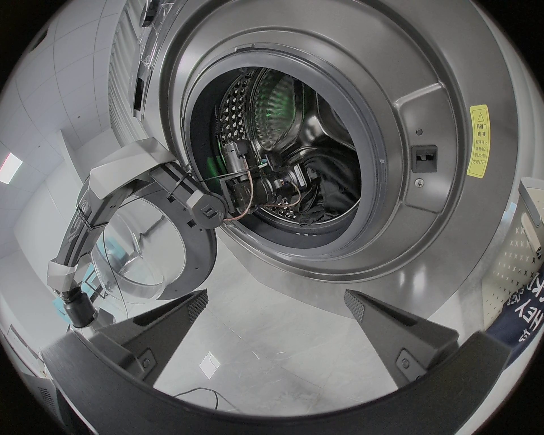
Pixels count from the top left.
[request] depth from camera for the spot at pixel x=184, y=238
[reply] 33.4 cm.
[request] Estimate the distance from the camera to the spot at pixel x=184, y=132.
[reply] 20.5 cm.
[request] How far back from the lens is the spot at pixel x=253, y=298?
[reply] 57.5 cm.
